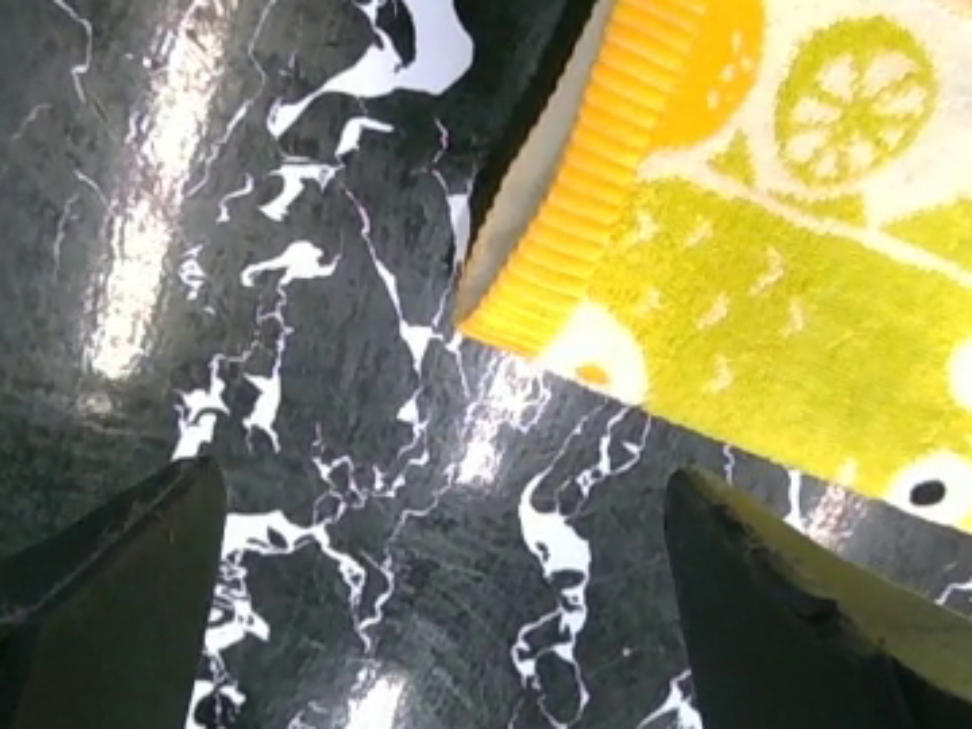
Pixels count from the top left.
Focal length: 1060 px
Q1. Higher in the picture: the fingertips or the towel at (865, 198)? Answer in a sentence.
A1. The towel at (865, 198) is higher in the picture.

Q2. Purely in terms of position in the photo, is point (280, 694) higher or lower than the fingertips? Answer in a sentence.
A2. In the photo, point (280, 694) appears lower than the fingertips.

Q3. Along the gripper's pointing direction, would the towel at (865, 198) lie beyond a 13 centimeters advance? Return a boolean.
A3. false

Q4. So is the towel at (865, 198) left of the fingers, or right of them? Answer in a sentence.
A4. To grasp the towel at (865, 198), the jaws have to slide right.

